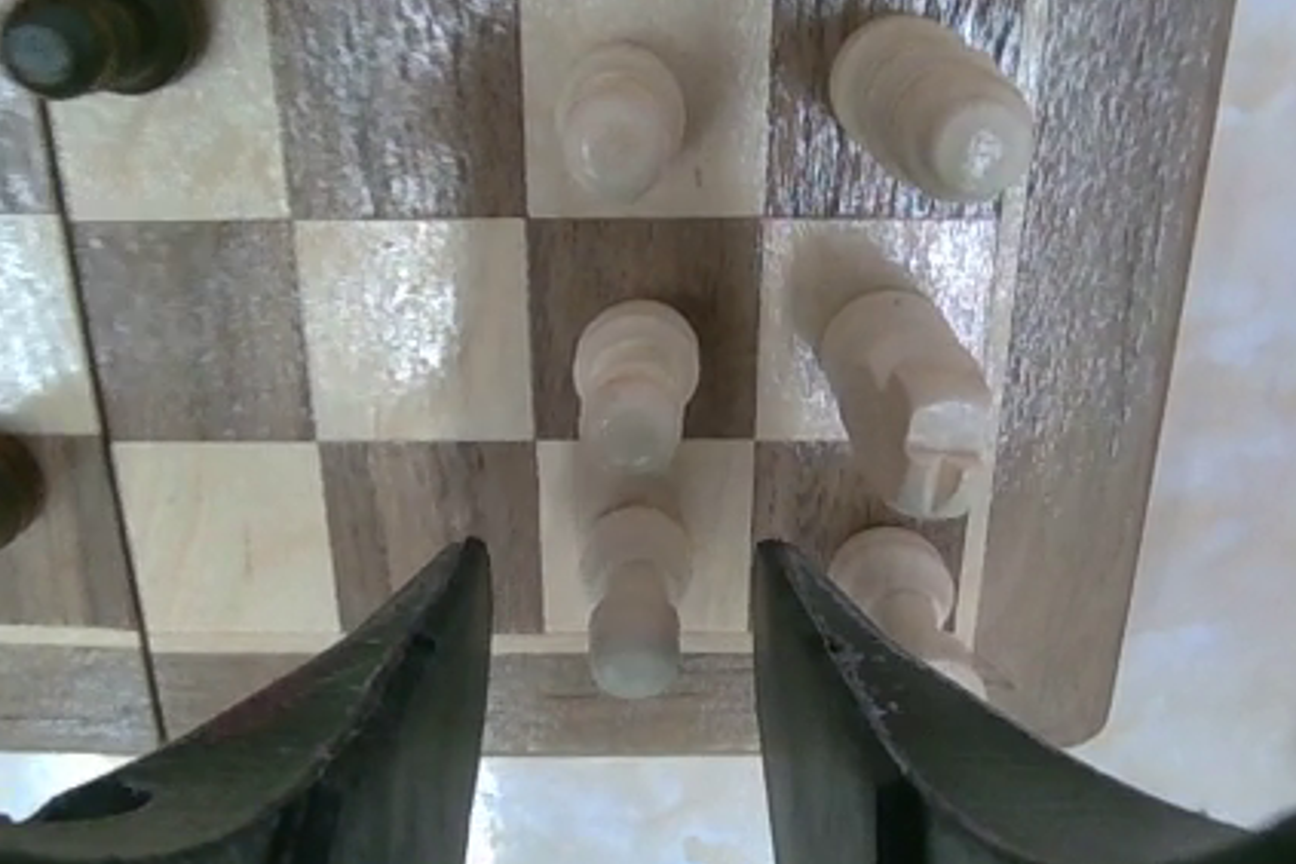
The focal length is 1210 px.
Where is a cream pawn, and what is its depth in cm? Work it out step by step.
Pixel: (638, 605)
Edge pixels: (592, 602), (678, 602)
Apparent size = 678 - 592 = 86 px
Real size: about 1.1 cm
Depth = focal length * real size / apparent size = 1210 * 1.1 / 86 = 15.5 cm
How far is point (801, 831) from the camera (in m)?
0.105
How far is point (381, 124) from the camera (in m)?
0.147
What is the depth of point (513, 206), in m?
0.151
